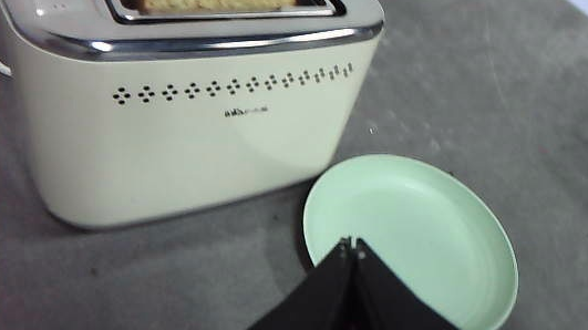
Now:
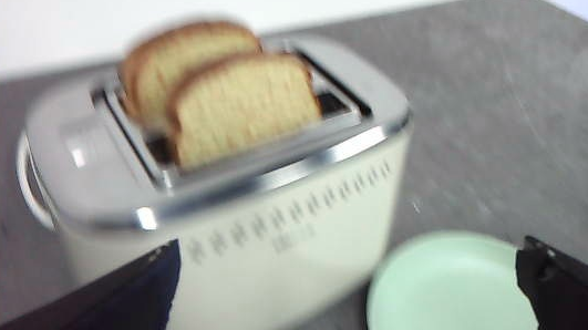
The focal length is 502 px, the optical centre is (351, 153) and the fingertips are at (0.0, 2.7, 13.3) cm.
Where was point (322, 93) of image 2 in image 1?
out of view
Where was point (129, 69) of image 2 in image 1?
out of view
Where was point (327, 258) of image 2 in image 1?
[276, 142]
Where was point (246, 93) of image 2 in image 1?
out of view
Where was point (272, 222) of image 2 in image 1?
[228, 88]
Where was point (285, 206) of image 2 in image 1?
[242, 76]
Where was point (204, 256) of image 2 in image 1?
[154, 101]
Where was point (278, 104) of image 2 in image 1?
out of view
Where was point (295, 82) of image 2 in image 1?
out of view
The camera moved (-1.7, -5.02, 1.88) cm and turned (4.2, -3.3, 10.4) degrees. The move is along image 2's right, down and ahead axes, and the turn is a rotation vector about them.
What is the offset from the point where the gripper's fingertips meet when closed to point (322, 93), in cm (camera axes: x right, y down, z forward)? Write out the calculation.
In image 1: out of view, so can't triangulate
Depth by eye ≈ 39.1 cm
Right of the camera = (x − centre x) × depth / focal length = (322 − 351) × 39.1 / 502 = -2.3 cm
Down from the camera = (y − centre y) × depth / focal length = (93 − 153) × 39.1 / 502 = -4.7 cm
From the fingertips = (right, down, depth) − fingertips = (-2.3, -4.7, 39.1) − (0.0, 2.7, 13.3) = (-2.3, -7.4, 25.8) cm
Would closing now pinch that exact spot? no
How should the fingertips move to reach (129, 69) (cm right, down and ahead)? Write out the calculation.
In image 1: out of view, so can't triangulate
Depth by eye ≈ 33.6 cm
Right of the camera = (x − centre x) × depth / focal length = (129 − 351) × 33.6 / 502 = -14.9 cm
Down from the camera = (y − centre y) × depth / focal length = (69 − 153) × 33.6 / 502 = -5.6 cm
From the fingertips = (right, down, depth) − fingertips = (-14.9, -5.6, 33.6) − (0.0, 2.7, 13.3) = (-14.9, -8.3, 20.3) cm
Would closing now pinch that exact spot? no
